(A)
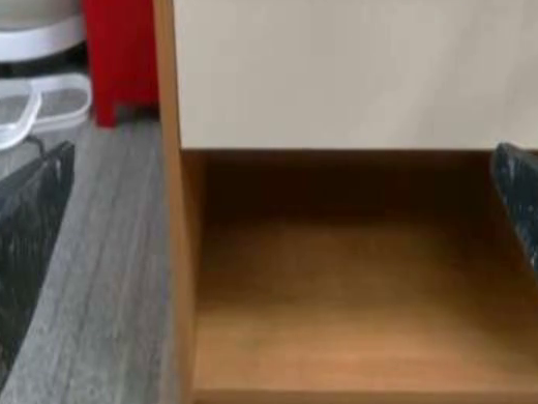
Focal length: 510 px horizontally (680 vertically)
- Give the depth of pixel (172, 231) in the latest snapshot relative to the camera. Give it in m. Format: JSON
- {"result_m": 0.402}
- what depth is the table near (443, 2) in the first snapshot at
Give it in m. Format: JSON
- {"result_m": 0.320}
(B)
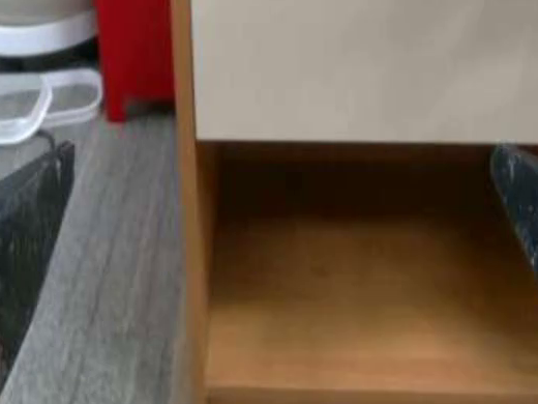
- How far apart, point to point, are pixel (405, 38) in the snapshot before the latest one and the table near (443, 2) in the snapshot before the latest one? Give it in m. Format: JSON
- {"result_m": 0.028}
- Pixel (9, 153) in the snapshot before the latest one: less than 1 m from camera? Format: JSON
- {"result": true}
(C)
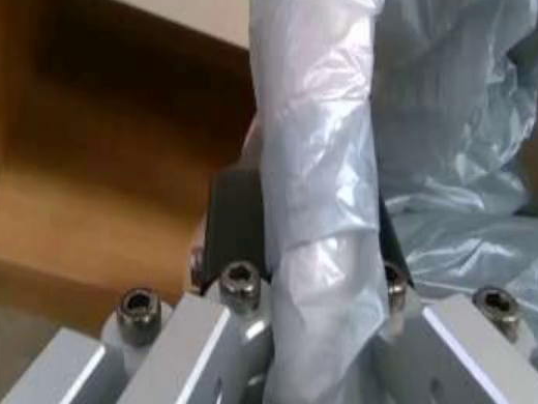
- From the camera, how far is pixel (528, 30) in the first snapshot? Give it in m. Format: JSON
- {"result_m": 0.331}
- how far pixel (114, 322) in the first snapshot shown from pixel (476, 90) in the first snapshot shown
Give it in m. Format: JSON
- {"result_m": 0.463}
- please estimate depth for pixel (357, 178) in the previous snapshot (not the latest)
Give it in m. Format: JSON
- {"result_m": 0.694}
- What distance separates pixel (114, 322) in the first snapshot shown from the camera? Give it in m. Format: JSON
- {"result_m": 0.625}
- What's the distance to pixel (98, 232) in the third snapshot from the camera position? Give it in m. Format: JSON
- {"result_m": 0.447}
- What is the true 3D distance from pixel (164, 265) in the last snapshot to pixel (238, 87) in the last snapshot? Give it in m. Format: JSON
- {"result_m": 0.251}
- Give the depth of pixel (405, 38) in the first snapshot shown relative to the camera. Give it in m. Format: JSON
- {"result_m": 0.331}
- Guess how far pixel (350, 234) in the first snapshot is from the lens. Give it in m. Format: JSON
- {"result_m": 0.636}
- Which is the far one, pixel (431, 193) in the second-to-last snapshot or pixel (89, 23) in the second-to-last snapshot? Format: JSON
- {"result": "pixel (89, 23) in the second-to-last snapshot"}
